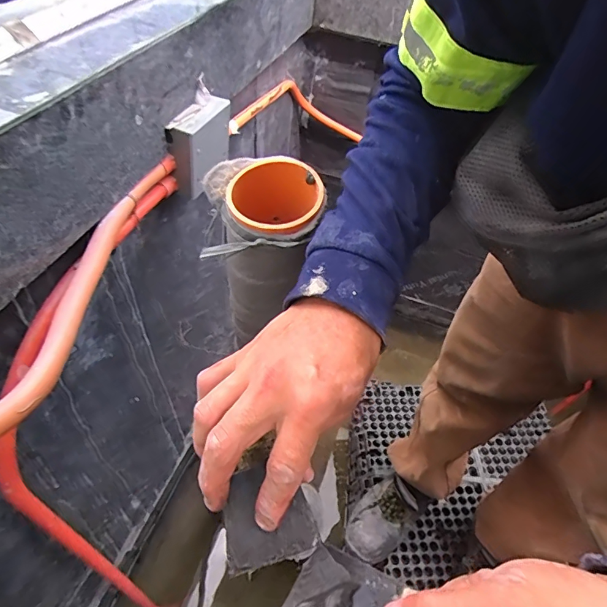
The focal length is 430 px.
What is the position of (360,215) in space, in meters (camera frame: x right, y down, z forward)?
(0.040, -0.062, 0.305)

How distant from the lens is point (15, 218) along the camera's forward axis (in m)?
0.395

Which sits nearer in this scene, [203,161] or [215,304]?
[203,161]

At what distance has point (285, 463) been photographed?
0.781ft

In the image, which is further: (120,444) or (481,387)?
(120,444)

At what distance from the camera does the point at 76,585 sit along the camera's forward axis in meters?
0.807

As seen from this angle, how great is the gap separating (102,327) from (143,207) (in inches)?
7.54

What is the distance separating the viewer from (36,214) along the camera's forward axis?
0.416 m

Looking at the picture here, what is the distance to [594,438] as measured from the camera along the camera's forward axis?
53.2 centimetres

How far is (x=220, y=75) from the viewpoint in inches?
25.74

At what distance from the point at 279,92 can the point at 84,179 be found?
56.9 cm

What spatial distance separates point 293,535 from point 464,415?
1.731ft

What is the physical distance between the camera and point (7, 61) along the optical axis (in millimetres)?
418

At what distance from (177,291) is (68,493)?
38.3cm

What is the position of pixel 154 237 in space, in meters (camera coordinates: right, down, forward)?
(-0.243, -0.108, 0.704)

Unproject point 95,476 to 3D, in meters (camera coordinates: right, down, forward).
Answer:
(-0.364, 0.301, 0.768)

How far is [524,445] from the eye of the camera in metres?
1.082

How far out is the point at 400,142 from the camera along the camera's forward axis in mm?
317

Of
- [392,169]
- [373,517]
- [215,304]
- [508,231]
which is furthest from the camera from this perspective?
[215,304]

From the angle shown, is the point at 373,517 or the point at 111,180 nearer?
the point at 111,180

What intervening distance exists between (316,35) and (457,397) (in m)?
0.849

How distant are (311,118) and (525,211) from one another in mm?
1034

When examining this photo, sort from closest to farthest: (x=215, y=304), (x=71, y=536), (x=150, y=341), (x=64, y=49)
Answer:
(x=64, y=49)
(x=71, y=536)
(x=150, y=341)
(x=215, y=304)
